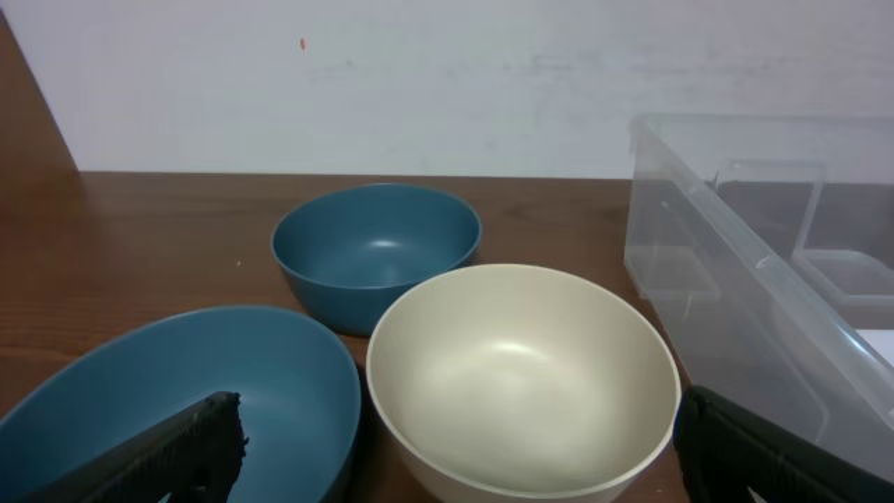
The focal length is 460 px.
<question>Which way, and how far, should the hand shift sideways to be centered on the container at column 759, row 250? Tell me briefly.</question>
<answer>Should be 14.5 cm to the right.</answer>
<question>In the direction the gripper is pointing, how far off is the container at column 759, row 250? Tell me briefly.</question>
<answer>I'd say 11.9 cm.</answer>
